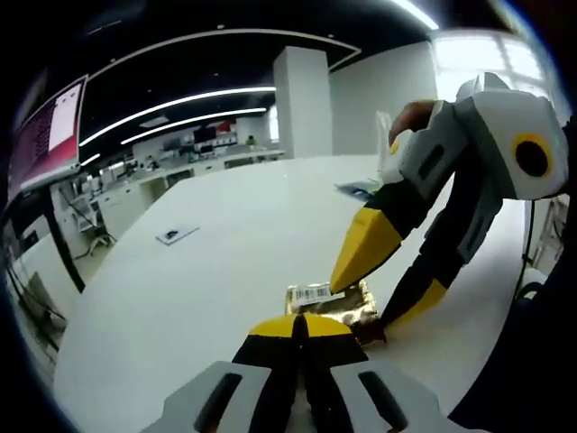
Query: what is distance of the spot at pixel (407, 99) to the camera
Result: 1.97 m
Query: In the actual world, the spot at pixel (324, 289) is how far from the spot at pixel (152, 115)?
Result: 6.24 m
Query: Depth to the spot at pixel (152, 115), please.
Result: 3.53 m
